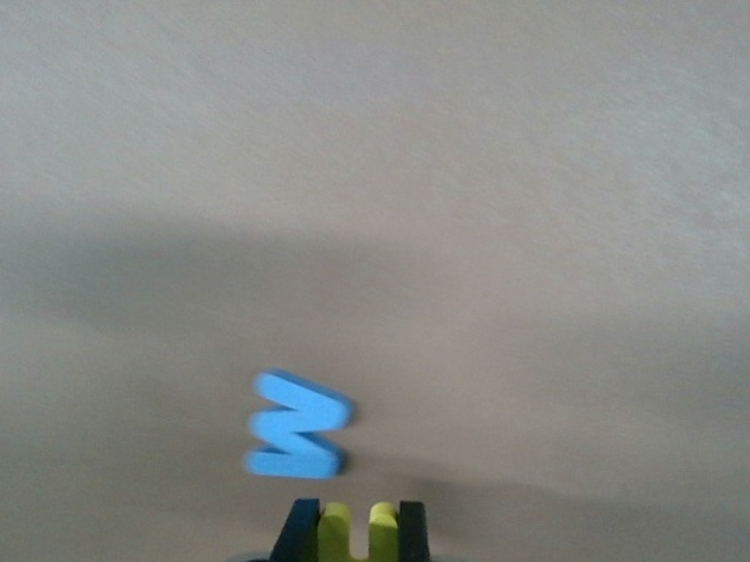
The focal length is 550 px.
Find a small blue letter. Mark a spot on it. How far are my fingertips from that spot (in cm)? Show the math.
Where the fingertips would meet: at (357, 549), depth ~ 16.4 cm
Small blue letter: at (295, 453), depth ~ 19.2 cm
Forward = object depth - fingertip depth = 19.2 - 16.4 = 2.8 cm
Right of the fingertips ~ -2.4 cm
Down from the fingertips ~ -2.4 cm
Distance = sqrt(forward**2 + right**2 + down**2) = sqrt(2.8**2 + (-2.4)**2 + (-2.4)**2) = 4.4 cm
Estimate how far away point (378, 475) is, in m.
0.197
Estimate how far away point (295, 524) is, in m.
0.142
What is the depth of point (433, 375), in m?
0.186
